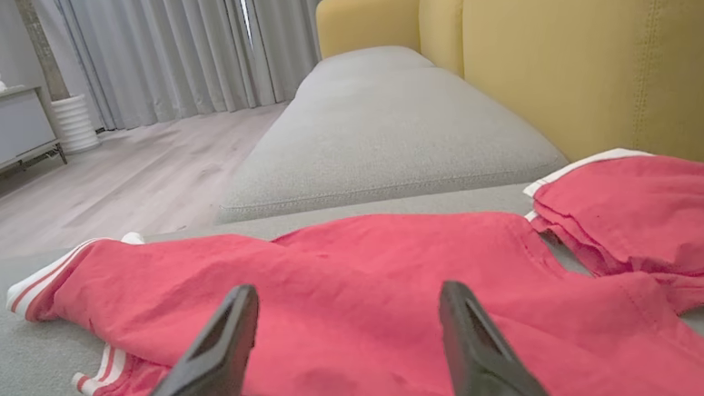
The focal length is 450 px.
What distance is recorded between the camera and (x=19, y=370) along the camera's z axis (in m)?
0.275

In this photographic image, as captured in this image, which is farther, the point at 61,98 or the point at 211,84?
the point at 211,84

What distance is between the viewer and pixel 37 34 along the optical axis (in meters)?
3.020

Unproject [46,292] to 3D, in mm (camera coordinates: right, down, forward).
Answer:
(-220, 67, 307)

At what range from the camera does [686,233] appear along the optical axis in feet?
0.871

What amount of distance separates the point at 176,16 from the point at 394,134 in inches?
135.25

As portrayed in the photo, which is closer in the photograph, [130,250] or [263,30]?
[130,250]

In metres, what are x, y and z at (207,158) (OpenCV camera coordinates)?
(-0.772, -0.207, 2.413)

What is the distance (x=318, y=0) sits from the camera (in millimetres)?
3557

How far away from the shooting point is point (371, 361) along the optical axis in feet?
0.699

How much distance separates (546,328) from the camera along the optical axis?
230mm

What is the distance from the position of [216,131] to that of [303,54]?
1.068 metres

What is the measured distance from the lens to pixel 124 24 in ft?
11.921

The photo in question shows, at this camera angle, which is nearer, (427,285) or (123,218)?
(427,285)

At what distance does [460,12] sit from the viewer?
1.605 metres

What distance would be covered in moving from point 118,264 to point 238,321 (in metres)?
0.257

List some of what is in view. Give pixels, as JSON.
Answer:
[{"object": "red cloth", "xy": [396, 280]}]

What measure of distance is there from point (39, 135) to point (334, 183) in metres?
2.767
